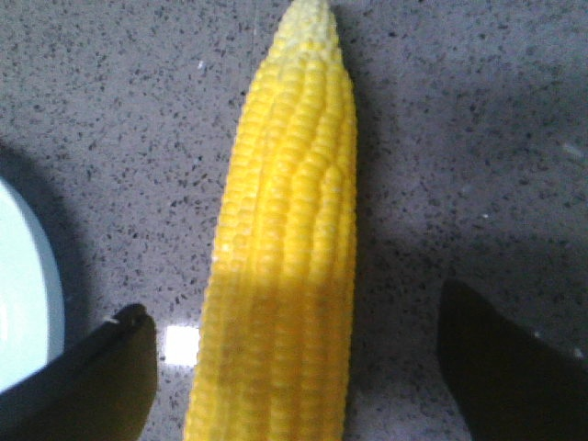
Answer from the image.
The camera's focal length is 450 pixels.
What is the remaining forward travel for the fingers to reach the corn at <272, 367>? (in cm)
1.0 cm along the approach axis.
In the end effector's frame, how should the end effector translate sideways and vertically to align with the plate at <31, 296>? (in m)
Go 0.112 m to the left and 0.030 m down.
